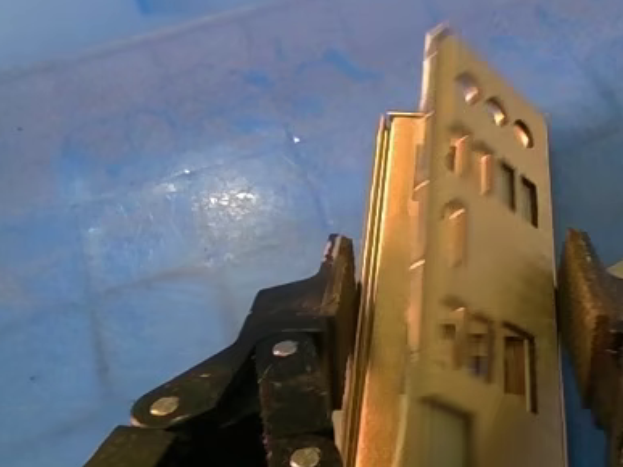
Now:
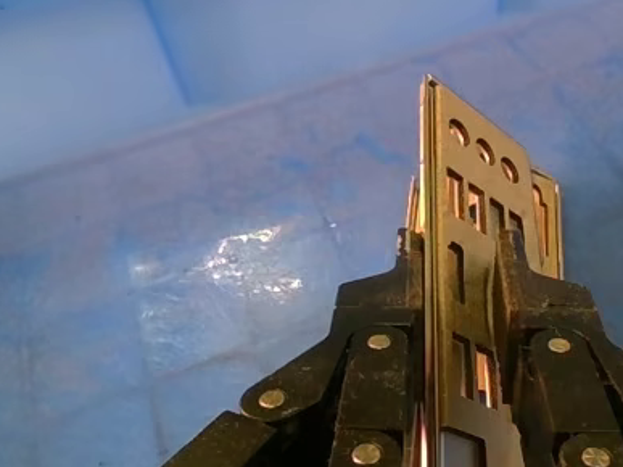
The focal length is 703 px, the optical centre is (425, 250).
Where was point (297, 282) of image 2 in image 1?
[255, 198]
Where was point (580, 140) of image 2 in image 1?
[563, 61]
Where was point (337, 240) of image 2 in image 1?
[301, 156]
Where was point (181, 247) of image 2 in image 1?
[132, 160]
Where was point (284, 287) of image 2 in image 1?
[241, 202]
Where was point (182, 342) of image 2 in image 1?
[129, 257]
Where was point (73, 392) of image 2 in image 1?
[7, 307]
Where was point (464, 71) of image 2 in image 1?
out of view
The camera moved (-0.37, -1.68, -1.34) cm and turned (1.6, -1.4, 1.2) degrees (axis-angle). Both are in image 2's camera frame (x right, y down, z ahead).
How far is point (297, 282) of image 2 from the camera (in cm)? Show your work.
Match in image 1: (255, 198)
Lens distortion: small
With the camera's turn undone = (255, 198) rotated by (-1.6, 1.4, -1.2) degrees = (272, 221)
Shift in y = 221 - 282 = -61 px
Pixels from centre = 221 - 250 = -29 px
Depth = (focal length * move down - pixels from centre * move ahead) / shift = (703 * (-1.68) - (-29) * (-1.34)) / (-61) = (-1181.04 - 38.86) / (-61) = -1219.9 / (-61) = 20.0 cm
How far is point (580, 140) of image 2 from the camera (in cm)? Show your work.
Match in image 1: (563, 61)
Lens distortion: small
With the camera's turn undone = (563, 61) rotated by (-1.6, 1.4, -1.2) degrees = (576, 78)
Shift in y = 78 - 140 = -62 px
Pixels from centre = 78 - 250 = -172 px
Depth = (focal length * move down - pixels from centre * move ahead) / shift = (703 * (-1.68) - (-172) * (-1.34)) / (-62) = (-1181.04 - 230.48) / (-62) = -1411.52 / (-62) = 22.8 cm
